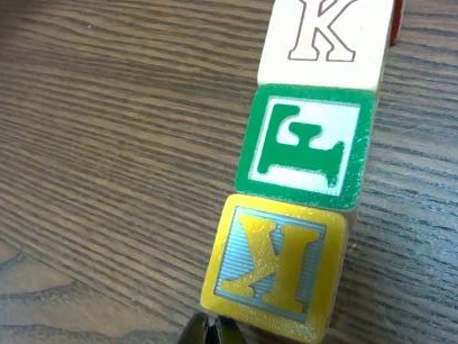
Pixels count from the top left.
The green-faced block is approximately 1 in in width.
